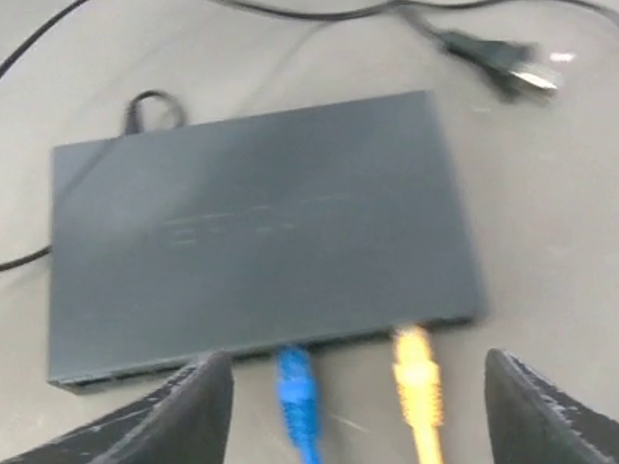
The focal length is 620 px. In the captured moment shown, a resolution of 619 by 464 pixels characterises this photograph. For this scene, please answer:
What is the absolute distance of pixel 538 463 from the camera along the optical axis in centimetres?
9.7

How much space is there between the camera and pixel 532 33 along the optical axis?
0.992 feet

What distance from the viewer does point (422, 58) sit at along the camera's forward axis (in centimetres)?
30.1

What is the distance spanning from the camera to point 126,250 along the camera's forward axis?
0.240m

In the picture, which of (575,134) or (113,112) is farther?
(113,112)

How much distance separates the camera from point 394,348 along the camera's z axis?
237 millimetres

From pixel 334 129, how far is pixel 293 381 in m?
0.103

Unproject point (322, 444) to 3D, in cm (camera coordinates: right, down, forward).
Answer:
(0.5, 7.9, 22.4)

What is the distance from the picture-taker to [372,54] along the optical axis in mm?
306

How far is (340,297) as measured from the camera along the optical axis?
0.222m

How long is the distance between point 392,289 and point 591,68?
0.161 m

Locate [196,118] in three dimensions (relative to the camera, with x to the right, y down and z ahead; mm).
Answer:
(-52, -52, 298)

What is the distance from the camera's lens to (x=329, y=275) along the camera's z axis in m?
0.226

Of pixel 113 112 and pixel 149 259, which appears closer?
pixel 149 259

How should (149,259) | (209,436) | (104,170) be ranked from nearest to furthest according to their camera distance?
1. (209,436)
2. (149,259)
3. (104,170)

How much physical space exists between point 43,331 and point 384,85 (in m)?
0.185

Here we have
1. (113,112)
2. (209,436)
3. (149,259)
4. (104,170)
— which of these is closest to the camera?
(209,436)

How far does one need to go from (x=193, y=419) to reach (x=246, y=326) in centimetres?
11.0

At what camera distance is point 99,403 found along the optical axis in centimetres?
24.0

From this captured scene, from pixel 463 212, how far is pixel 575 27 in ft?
0.455

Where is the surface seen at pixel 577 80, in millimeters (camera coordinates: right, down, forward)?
(128, -72, 287)

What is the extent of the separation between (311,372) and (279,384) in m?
0.021

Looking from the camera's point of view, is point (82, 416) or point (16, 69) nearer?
point (82, 416)
